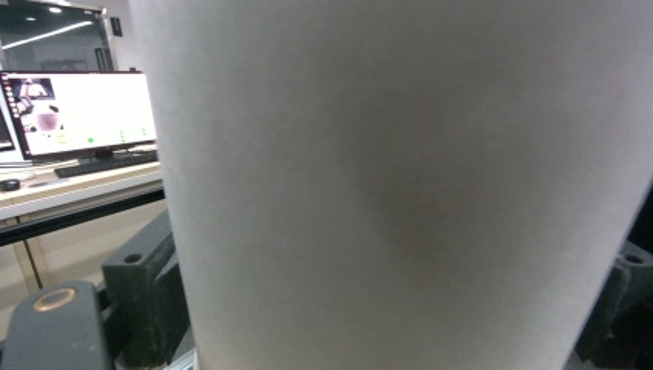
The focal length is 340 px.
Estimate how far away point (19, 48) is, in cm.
285.0
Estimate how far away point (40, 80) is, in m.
1.356
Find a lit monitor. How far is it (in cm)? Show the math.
Position in the image: (77, 111)
Endpoints: (77, 73), (77, 153)
Size in the image = 153 - 73 = 80 px
Actual size: about 35.0 cm
Distance from the camera = focal length * actual size / size in the image = 340 * 35.0 / 80 = 148.8 cm
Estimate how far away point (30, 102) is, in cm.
134.3
